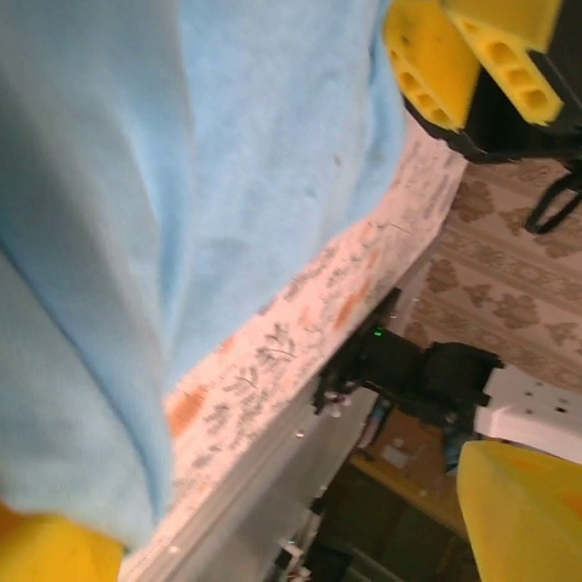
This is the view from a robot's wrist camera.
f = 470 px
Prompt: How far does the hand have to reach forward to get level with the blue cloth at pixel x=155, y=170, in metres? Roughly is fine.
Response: around 0.04 m

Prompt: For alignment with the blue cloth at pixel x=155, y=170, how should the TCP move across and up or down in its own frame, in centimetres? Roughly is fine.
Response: left: 3 cm, up: 5 cm

